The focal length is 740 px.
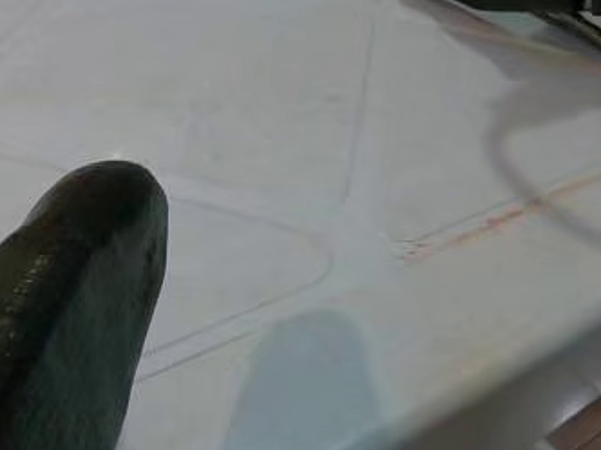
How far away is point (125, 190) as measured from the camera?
9.2cm

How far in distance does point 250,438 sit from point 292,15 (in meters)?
0.16

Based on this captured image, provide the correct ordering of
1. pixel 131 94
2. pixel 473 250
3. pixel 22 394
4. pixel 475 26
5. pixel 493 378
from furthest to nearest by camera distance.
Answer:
pixel 475 26, pixel 131 94, pixel 473 250, pixel 493 378, pixel 22 394

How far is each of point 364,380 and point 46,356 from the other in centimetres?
8.2

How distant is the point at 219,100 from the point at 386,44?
0.209 ft

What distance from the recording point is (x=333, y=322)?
15.0 cm

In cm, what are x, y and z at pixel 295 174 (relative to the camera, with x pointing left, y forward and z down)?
(0.1, 18.4, -1.3)

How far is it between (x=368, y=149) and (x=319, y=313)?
59mm

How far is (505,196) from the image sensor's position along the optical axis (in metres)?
0.18

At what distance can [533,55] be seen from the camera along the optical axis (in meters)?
0.23

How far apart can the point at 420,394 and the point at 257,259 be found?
4.7 centimetres

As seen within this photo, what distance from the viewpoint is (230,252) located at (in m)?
0.16

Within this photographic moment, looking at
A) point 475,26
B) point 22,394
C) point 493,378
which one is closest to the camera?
point 22,394

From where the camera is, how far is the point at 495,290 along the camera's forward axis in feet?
0.52

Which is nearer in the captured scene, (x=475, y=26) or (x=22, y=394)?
(x=22, y=394)

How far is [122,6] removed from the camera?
246 millimetres

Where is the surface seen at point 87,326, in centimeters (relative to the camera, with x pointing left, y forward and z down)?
(2.1, 7.6, 1.0)

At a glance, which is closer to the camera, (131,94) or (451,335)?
(451,335)

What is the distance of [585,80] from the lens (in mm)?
223

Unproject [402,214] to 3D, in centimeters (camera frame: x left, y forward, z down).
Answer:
(-2.5, 17.5, -0.3)

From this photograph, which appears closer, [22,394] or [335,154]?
[22,394]

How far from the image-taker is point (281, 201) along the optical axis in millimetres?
177
